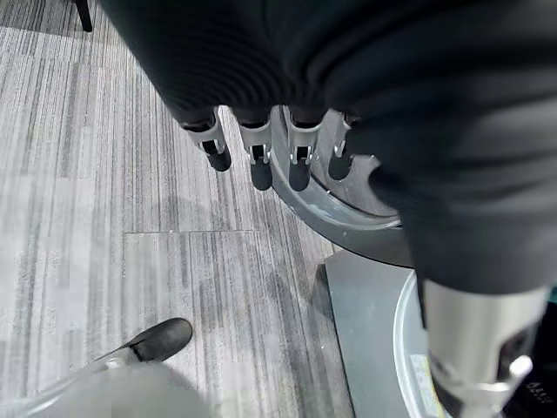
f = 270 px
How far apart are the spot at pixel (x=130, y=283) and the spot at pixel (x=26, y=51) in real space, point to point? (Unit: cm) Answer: About 53.1 cm.
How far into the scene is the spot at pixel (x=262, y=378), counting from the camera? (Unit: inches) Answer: About 20.4 in.
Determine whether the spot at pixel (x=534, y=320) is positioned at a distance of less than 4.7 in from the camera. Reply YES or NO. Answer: YES.
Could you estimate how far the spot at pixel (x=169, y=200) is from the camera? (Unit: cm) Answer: About 56.2 cm.
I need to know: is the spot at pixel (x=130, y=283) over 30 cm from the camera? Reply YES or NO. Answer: YES.
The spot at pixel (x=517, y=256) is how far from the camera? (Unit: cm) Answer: About 5.2 cm.
